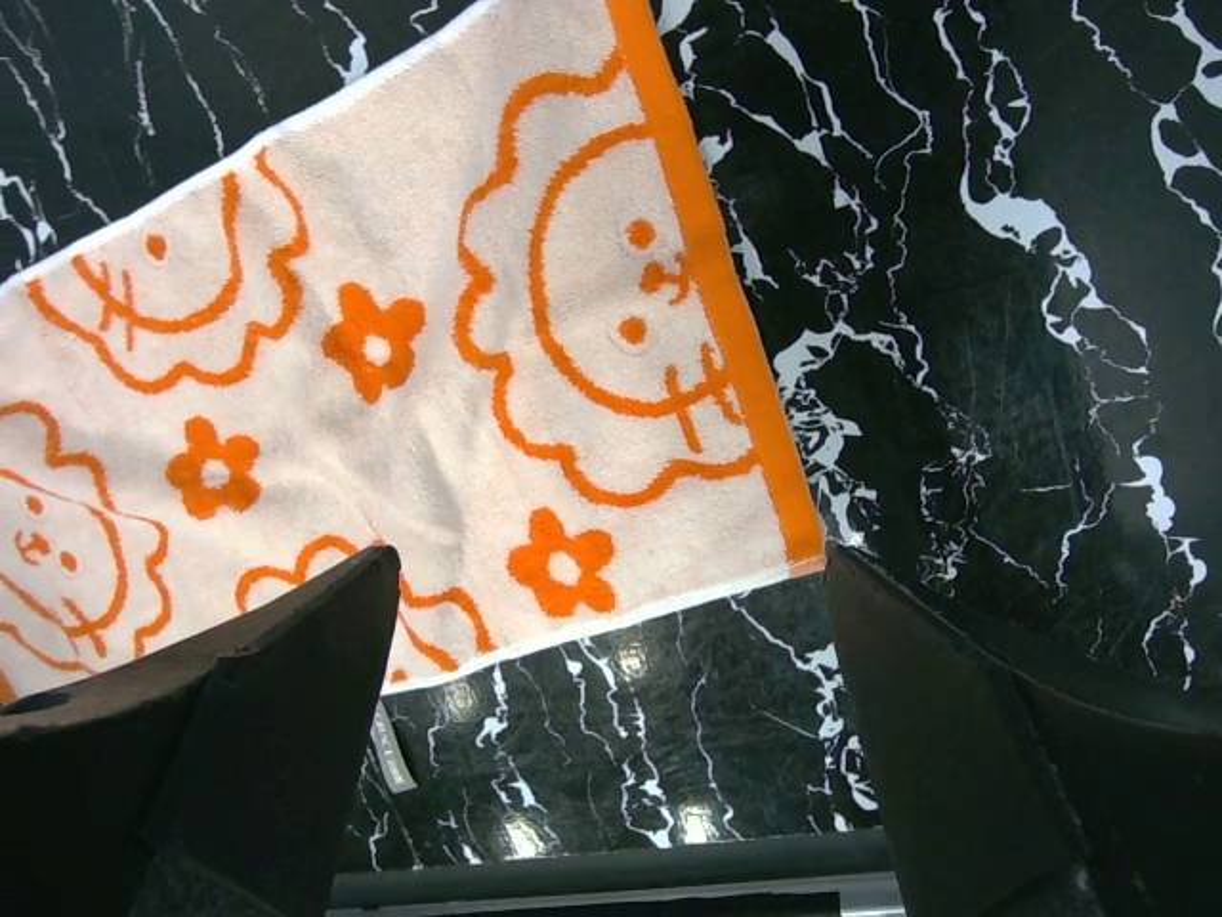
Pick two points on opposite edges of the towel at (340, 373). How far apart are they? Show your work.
Real size ≈ 24.7 cm
Opposite edges: (269, 133), (431, 681)
Size in the image = √((431 - 269)² + (681 - 133)²) = 571 px
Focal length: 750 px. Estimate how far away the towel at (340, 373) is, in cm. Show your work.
Depth = focal length × real size / size in the image = 750 × 24.7 / 571 = 32.4 cm
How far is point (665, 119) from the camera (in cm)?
25.8
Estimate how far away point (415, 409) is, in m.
0.314
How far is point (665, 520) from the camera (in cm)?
30.0
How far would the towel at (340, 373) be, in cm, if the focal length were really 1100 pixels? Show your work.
Depth = focal length × real size / size in the image = 1100 × 24.7 / 571 = 47.6 cm
